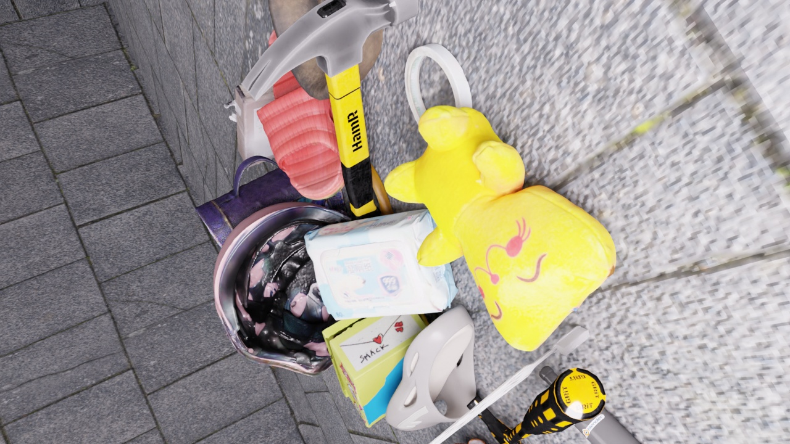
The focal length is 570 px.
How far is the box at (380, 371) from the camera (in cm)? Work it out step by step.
Endpoints: (370, 317), (370, 427)
Physical size ≈ 15.3 cm
Size in pixels = 427 - 317 = 110 px
Distance from the camera = focal length · physical size / size in pixels = 570 · 15.3 / 110 = 79.3 cm
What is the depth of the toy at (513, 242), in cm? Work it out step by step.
Endpoints: (419, 119), (599, 287)
Physical size ≈ 20.1 cm
Size in pixels = √((599 - 419)² + (287 - 119)²) = 246 px
Distance from the camera = focal length · physical size / size in pixels = 570 · 20.1 / 246 = 46.6 cm
